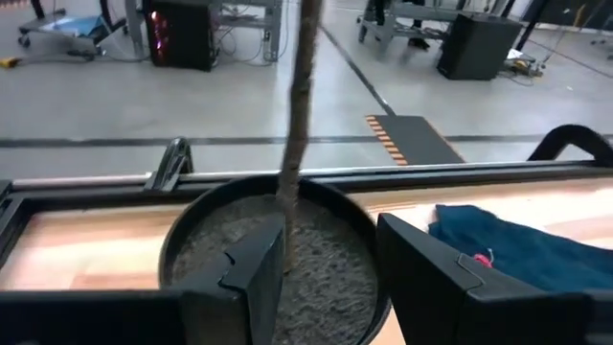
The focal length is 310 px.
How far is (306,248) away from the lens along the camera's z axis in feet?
0.61

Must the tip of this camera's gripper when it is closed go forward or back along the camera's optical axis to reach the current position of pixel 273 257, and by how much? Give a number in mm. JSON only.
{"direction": "back", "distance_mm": 29}

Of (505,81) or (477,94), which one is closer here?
(477,94)

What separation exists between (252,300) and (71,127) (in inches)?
84.14

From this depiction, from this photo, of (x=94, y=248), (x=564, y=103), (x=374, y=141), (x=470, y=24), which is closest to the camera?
(x=94, y=248)

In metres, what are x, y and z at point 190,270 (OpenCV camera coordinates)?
(-0.063, 0.051, 0.164)

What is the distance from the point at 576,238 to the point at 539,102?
326.8 cm

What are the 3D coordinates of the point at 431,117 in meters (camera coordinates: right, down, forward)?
(0.940, -0.441, 2.366)

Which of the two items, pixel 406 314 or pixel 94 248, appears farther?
pixel 94 248

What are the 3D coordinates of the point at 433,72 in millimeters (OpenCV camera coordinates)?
(1270, -1044, 3139)

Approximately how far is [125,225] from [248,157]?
1.48m

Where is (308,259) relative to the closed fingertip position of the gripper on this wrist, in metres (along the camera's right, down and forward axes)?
(-0.010, 0.030, 0.071)

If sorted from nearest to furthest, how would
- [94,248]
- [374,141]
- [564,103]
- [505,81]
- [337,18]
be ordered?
[94,248]
[374,141]
[564,103]
[505,81]
[337,18]

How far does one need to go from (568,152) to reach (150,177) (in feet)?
2.01

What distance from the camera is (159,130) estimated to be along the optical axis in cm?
181.4

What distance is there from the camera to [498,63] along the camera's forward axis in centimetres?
302.3

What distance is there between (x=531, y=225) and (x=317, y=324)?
32.1cm

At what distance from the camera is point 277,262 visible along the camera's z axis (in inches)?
3.43

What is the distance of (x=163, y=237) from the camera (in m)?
0.27

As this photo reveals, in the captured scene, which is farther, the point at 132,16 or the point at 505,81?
the point at 505,81

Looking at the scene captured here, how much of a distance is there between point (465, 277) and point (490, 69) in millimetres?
3635

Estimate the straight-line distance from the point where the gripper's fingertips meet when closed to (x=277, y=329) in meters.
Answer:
0.07

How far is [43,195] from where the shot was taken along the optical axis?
10.57 inches

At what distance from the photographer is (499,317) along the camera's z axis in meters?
0.05

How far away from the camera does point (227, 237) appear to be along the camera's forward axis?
185 mm

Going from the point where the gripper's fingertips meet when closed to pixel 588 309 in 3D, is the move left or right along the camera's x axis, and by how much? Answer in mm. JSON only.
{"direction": "right", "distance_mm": 23}

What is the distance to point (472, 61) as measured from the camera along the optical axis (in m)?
2.95
